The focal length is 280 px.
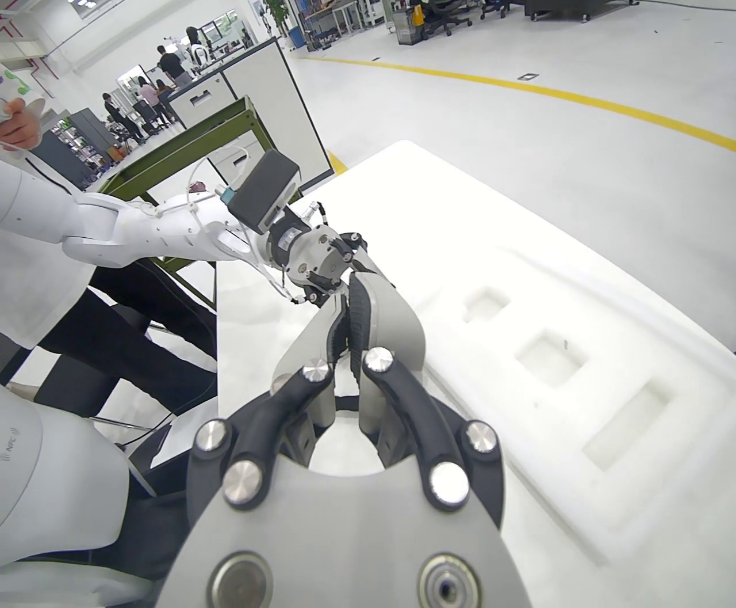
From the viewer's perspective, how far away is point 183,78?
4485 millimetres

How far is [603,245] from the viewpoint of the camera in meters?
0.977

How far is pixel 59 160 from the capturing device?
4.289 meters

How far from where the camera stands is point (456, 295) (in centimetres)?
35.5

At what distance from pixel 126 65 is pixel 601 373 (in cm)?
769.9

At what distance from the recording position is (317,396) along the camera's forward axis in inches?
3.18

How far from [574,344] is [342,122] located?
307.8 cm

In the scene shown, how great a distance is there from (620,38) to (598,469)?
324.0cm

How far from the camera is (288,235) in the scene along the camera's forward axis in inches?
12.60

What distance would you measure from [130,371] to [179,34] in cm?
696.7

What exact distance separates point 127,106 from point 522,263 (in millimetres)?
7231

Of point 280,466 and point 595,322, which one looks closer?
point 280,466

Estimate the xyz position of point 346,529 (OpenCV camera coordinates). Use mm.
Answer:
(-1, 44, 51)

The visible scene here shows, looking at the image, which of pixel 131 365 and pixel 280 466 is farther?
pixel 131 365

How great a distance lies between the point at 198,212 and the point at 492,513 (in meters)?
0.415

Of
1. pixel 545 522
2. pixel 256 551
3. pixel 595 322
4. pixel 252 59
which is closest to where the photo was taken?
pixel 256 551

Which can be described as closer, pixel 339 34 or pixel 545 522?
pixel 545 522

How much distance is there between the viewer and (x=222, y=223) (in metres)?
0.352

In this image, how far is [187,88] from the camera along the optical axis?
1576 mm

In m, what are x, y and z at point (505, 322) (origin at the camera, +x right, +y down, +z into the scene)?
(0.176, 0.029, 0.311)

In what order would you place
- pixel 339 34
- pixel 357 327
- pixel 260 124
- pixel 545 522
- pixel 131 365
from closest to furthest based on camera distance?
pixel 357 327
pixel 545 522
pixel 131 365
pixel 260 124
pixel 339 34

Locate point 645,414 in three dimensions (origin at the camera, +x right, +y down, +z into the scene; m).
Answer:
(0.254, 0.101, 0.214)

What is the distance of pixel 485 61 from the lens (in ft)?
7.624
